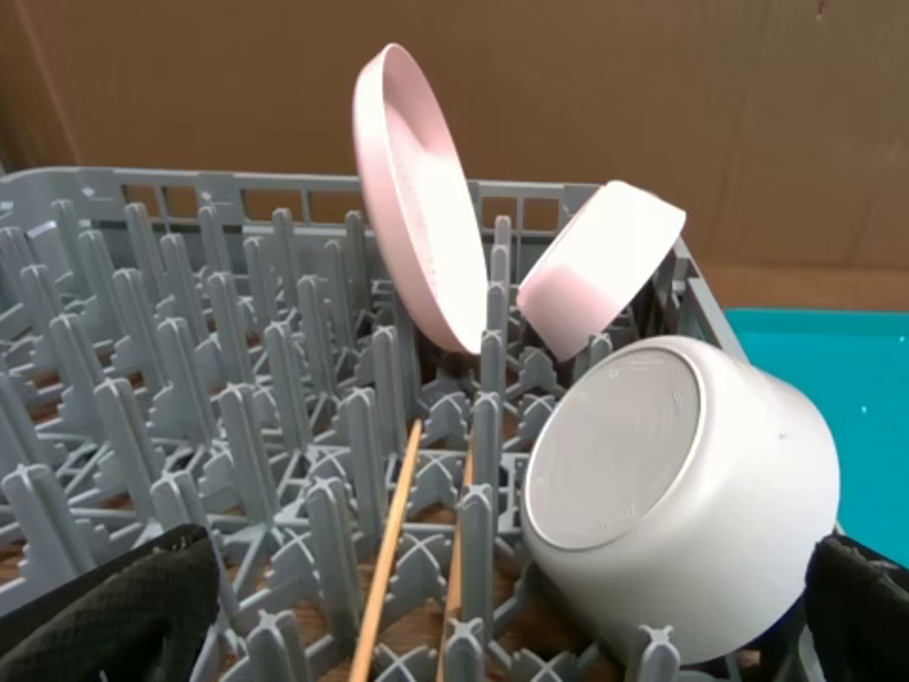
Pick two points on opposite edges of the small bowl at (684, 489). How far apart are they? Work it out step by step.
True span ~ 10.2 cm
Edge pixels: (607, 641), (746, 363)
Span in pixels = sqrt((746 - 607)**2 + (641 - 363)**2) = 311 px
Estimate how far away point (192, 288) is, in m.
0.410
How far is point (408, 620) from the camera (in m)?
0.259
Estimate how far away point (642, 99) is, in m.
0.536
